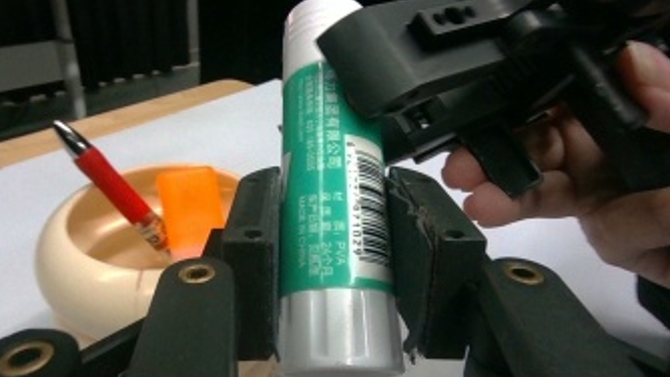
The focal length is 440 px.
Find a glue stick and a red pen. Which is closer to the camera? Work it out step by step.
Glue stick: at (333, 221), depth ≈ 8.0 cm
Red pen: at (109, 183), depth ≈ 19.2 cm
Depths: 8.0 < 19.2
Closer: glue stick
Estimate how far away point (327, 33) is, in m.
0.104
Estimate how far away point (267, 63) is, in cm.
147.0
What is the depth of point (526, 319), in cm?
6.0
